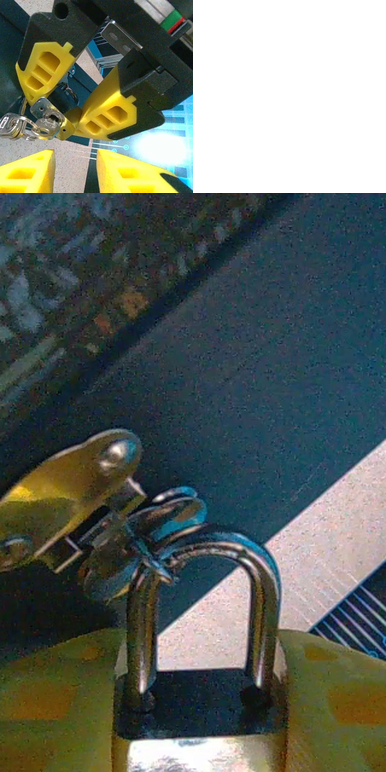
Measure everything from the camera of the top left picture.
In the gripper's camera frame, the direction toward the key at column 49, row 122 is up.
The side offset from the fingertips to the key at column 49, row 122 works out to 1.7 centimeters left.
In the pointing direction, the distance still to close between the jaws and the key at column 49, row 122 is 1.5 centimeters.
